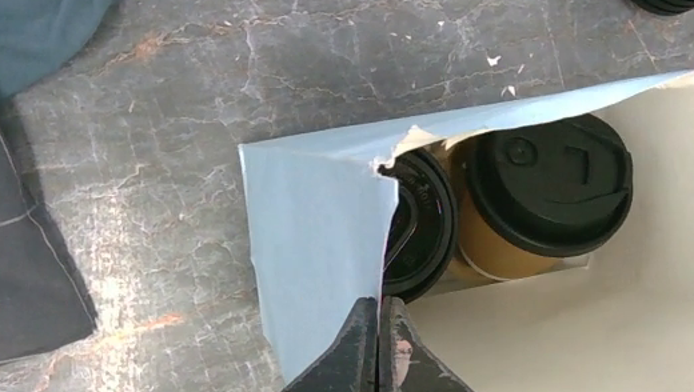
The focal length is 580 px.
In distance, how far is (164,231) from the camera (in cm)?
36.7

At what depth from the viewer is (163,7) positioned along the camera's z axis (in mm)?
368

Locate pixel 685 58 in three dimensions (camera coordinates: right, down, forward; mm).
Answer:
(272, -111, 453)

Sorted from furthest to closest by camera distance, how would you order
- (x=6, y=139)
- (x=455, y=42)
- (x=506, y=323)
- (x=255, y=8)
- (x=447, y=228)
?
(x=455, y=42) > (x=255, y=8) > (x=6, y=139) > (x=506, y=323) > (x=447, y=228)

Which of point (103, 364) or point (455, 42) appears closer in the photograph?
point (103, 364)

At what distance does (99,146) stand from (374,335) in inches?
11.61

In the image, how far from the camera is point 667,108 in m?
0.275

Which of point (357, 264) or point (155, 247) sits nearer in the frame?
point (357, 264)

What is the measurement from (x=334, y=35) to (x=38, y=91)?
7.15 inches

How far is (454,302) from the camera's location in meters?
0.348

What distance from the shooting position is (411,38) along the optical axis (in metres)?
0.402

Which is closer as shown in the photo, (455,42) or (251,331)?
(251,331)

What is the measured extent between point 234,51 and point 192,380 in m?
0.212

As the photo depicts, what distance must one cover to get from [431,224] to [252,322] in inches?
6.25

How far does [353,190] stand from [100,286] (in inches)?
10.69

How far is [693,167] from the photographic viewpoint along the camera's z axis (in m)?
0.269

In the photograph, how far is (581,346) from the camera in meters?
0.269

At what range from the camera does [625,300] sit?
29.9 cm

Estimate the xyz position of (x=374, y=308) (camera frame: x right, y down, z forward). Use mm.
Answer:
(6, 26, 132)

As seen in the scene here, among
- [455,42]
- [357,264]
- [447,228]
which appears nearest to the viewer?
[357,264]

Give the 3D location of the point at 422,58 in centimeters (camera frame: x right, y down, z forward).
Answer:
(5.3, -9.5, 40.4)

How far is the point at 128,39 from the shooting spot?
0.364 m

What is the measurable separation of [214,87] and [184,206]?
77 millimetres
